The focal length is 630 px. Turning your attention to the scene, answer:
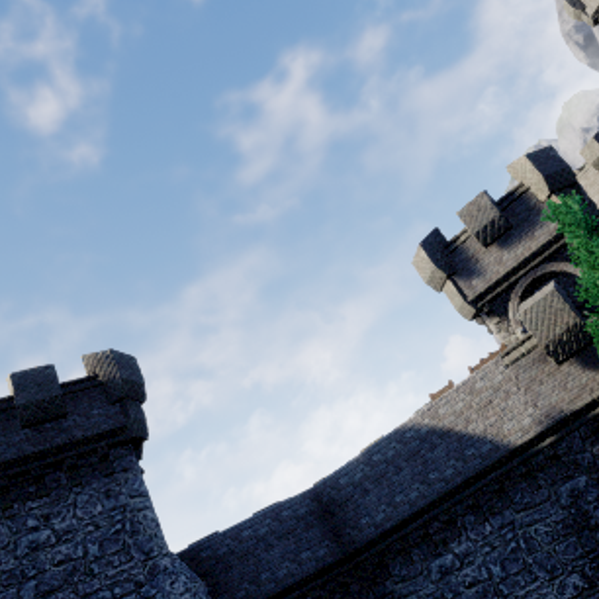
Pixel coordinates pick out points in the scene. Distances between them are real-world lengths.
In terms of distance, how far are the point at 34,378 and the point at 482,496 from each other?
581 inches

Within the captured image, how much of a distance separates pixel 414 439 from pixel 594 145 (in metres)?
27.8

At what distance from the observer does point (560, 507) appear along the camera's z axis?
1848 centimetres

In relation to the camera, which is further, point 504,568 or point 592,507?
point 504,568

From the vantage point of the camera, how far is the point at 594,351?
59.6 ft

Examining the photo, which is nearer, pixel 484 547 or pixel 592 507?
pixel 592 507

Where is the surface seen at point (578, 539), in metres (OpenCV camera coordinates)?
(8.04, 6.88, 18.12)

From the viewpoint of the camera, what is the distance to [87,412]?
20.7m

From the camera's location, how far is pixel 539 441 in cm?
1868

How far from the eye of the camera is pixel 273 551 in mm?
21615

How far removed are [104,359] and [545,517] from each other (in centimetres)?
1499

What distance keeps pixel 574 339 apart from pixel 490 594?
8.24 meters

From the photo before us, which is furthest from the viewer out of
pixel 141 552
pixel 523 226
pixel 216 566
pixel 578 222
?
pixel 523 226

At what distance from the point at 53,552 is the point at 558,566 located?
14.7 metres

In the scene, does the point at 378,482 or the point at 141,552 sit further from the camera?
the point at 378,482

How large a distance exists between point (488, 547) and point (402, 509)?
9.39ft

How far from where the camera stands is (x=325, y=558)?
70.9ft

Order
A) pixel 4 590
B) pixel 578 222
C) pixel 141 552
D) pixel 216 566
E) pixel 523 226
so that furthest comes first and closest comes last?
pixel 523 226 > pixel 216 566 > pixel 141 552 > pixel 4 590 > pixel 578 222

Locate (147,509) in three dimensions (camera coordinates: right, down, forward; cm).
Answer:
(-477, 662, 2001)

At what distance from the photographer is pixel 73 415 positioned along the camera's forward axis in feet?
67.3

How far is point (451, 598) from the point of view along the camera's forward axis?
788 inches

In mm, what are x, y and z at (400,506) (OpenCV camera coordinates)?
(3354, 6808, 20869)

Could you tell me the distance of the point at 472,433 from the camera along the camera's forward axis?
64.8 ft
